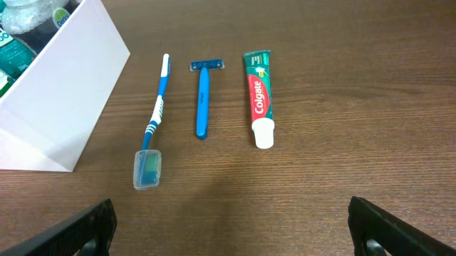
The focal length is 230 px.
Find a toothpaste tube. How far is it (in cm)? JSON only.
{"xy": [255, 57], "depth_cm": 28.4}
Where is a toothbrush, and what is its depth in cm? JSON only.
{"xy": [155, 119], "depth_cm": 24.9}
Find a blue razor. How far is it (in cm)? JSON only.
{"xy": [203, 66], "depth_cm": 29.9}
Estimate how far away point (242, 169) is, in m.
0.216
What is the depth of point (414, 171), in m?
0.194
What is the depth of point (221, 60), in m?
0.298
